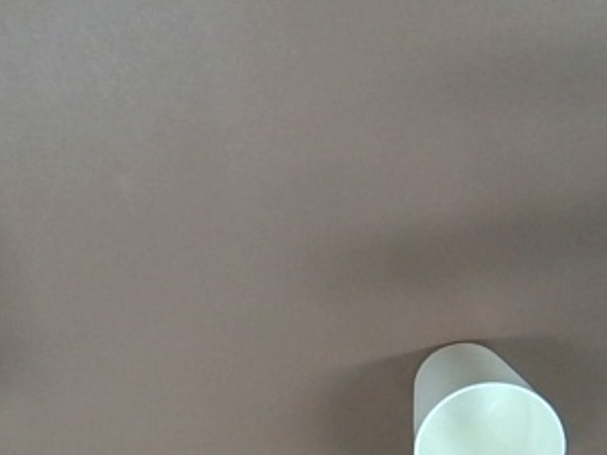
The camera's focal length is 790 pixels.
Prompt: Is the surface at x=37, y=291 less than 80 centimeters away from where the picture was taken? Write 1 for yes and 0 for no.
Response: 1

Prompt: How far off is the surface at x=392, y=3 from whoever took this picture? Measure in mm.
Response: 427 millimeters

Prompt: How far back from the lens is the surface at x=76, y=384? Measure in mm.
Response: 480 millimeters

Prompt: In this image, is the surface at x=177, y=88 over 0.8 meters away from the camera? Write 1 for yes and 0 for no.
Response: 0

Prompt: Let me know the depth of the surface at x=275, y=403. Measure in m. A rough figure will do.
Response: 0.48 meters

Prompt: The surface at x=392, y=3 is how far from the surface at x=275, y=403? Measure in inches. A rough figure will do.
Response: 10 inches

